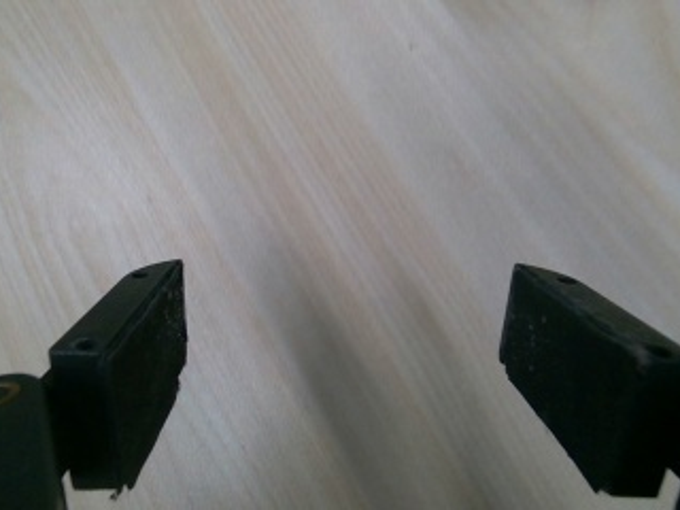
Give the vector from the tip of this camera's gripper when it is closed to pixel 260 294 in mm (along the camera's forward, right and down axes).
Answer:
(27, -23, 6)

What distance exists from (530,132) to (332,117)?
2.33 inches

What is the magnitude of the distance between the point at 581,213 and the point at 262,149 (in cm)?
9.7

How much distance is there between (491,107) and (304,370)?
97 mm

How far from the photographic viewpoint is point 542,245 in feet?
0.462

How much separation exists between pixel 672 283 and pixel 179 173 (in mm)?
150

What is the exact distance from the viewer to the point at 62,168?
0.467 ft

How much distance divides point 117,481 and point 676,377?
8.1 centimetres

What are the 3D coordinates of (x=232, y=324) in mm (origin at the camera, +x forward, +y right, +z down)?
(139, -33, 21)

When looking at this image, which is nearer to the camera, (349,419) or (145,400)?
(145,400)

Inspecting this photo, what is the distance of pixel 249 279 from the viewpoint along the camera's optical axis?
14.0 cm

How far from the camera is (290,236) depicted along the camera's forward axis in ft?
0.462

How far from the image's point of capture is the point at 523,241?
0.141 m

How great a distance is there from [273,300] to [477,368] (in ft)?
0.207

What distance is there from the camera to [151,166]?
14.3 centimetres

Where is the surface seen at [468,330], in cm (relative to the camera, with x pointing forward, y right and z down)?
(13.9, 3.7, 2.2)

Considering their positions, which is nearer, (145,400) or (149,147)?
(145,400)

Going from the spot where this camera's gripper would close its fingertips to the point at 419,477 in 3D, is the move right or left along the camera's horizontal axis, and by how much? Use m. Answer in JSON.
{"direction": "right", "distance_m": 0.024}

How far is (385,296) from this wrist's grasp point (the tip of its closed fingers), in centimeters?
3.1

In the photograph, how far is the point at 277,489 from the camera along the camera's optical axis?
136mm

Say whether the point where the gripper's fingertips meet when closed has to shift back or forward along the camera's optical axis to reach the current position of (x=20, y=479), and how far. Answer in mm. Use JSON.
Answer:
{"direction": "back", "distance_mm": 66}

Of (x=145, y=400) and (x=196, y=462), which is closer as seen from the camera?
(x=145, y=400)

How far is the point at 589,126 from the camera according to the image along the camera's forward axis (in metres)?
0.143

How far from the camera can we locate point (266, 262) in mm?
140

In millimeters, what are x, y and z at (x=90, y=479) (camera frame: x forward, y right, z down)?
(66, -38, 34)
